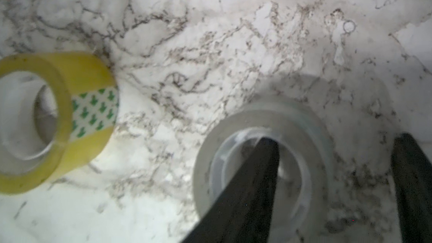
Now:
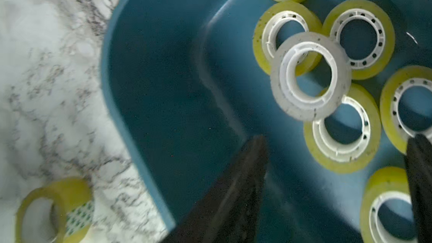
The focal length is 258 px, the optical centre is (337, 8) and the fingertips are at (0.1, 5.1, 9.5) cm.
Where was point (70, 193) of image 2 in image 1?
[73, 68]
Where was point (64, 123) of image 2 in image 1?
out of view
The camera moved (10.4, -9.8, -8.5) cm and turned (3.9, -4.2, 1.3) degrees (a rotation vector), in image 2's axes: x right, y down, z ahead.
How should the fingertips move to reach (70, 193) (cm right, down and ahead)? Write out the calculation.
Match in image 1: (73, 68)
Lens distortion: small, but non-square pixels can throw off triangulation
Estimated depth ~ 19.4 cm
Right of the camera ~ -20.2 cm
Down from the camera ~ 13.1 cm
From the fingertips = (right, down, depth) - fingertips = (-20.2, 13.1, 19.4) - (0.1, 5.1, 9.5) = (-20.3, 8.0, 9.9) cm
Would closing now pinch that exact spot? no
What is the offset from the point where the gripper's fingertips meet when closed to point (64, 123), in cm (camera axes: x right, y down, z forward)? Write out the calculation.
Match in image 1: out of view, so can't triangulate
Estimated depth ~ 21.8 cm
Right of the camera ~ -23.2 cm
Down from the camera ~ 9.1 cm
From the fingertips = (right, down, depth) - fingertips = (-23.2, 9.1, 21.8) - (0.1, 5.1, 9.5) = (-23.3, 4.0, 12.3) cm
Would closing now pinch that exact spot? no
